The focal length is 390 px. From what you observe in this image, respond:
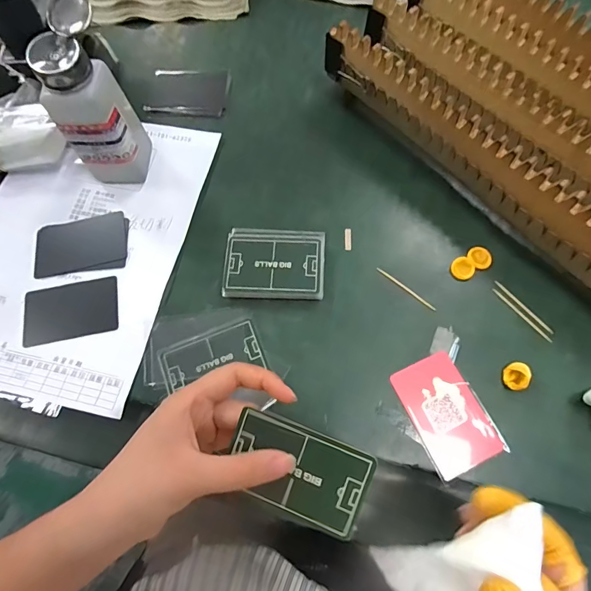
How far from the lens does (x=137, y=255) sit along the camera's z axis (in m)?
0.38

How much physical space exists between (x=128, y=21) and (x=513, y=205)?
502 mm

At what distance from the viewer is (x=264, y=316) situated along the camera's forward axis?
34.7 cm

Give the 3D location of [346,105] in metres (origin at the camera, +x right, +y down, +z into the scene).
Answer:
(0.056, -0.208, 0.429)

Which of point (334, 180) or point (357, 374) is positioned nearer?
point (357, 374)

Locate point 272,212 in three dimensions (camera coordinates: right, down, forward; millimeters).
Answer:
(-23, -81, 384)

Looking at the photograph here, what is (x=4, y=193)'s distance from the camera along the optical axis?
1.325ft

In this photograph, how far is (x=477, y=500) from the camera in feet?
0.70

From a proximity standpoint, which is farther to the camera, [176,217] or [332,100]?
[332,100]

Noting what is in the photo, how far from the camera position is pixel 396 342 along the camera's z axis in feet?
1.10

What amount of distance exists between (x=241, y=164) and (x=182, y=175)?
6.1cm

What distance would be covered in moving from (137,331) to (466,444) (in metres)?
0.29

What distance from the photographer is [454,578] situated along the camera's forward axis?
19.4 centimetres

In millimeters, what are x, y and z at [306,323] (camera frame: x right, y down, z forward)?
(10, 25, 346)

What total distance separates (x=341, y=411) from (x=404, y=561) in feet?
0.38

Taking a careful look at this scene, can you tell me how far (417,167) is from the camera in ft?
1.31

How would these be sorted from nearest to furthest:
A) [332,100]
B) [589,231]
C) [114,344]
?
[589,231]
[114,344]
[332,100]

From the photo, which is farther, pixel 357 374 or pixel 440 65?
pixel 440 65

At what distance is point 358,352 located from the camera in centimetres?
33.6

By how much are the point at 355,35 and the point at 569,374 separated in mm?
348

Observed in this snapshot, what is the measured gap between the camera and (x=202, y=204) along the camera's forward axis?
38.7 centimetres

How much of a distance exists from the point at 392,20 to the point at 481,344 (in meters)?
0.32

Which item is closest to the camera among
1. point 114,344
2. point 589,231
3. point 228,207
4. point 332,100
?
point 589,231
